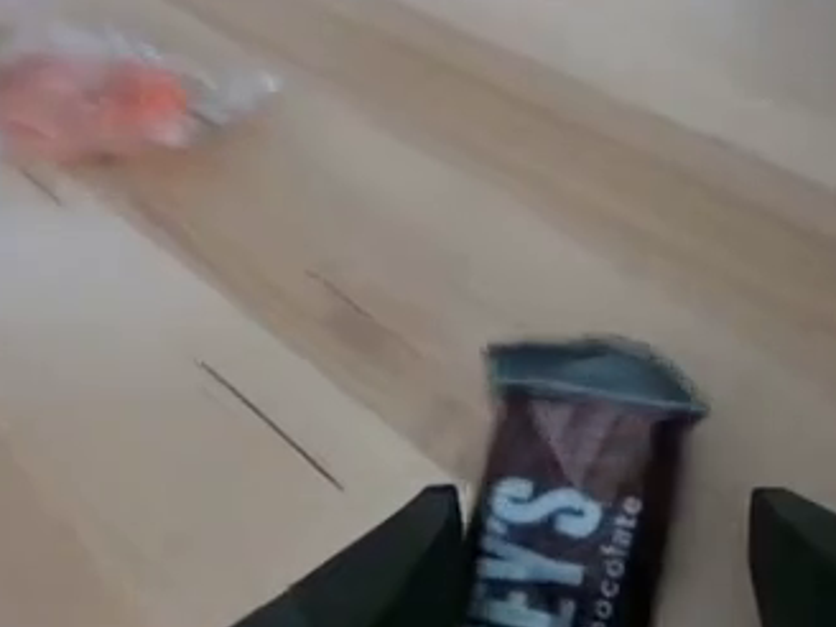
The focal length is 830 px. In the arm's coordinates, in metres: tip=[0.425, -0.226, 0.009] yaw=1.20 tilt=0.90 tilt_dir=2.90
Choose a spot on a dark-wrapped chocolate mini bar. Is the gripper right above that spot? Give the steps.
Dark-wrapped chocolate mini bar: pixel (559, 612)
Where the gripper would land: (611, 521)
Gap right in the image ≈ -0.007 m
Gap up in the image ≈ -0.013 m
Image right, in the arm's axes = (cos(yaw), sin(yaw)) = (cos(1.20), sin(1.20)) = (0.362, 0.932)
Image up, in the arm's axes = (-sin(yaw), cos(yaw)) = (-0.932, 0.362)
Move = gap right * image right + gap up * image up = -0.007 * (0.362, 0.932) + (-0.013) * (-0.932, 0.362) = (0.010, -0.011) m
New position = tip + move = (0.425, -0.226) + (0.010, -0.011) = (0.435, -0.237) m
Length of the move = sqrt(0.010^2 + (-0.011)^2) = 0.015 m
Lined up (within 0.02 m)? 0.015 < 0.02, so yes
